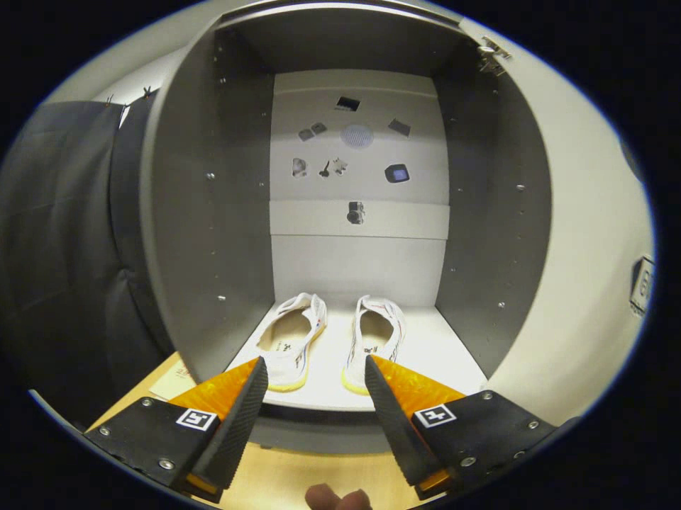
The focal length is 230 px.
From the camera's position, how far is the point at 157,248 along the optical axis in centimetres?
14.8

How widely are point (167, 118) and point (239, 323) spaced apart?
12.06 inches

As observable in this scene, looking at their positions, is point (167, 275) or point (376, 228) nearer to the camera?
point (167, 275)

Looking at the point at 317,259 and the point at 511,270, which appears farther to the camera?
the point at 317,259

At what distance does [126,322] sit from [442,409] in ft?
3.330

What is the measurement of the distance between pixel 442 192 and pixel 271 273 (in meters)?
0.371

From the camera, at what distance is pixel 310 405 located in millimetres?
196

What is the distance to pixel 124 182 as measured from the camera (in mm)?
534

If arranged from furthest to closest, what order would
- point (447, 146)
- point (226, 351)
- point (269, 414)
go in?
point (447, 146)
point (269, 414)
point (226, 351)

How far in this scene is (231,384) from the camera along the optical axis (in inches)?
3.72

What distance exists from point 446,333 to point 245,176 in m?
0.424

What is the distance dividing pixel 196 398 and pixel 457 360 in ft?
1.025

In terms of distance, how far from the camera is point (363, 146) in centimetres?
38.5

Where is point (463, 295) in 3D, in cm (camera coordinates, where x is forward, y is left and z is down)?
(33.0, -19.8, 7.1)

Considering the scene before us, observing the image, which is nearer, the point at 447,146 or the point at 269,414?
the point at 269,414

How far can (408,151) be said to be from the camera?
382 mm

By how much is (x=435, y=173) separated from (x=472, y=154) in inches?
4.10

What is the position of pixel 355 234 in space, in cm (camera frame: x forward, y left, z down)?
(41.3, -2.8, -4.3)

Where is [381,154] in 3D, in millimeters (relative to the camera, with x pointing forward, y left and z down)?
(386, -80, -212)

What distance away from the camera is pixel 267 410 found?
0.316 meters

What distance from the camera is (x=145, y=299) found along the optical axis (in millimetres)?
625

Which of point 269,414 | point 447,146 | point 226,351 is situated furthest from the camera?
point 447,146

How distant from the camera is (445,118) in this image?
0.347m
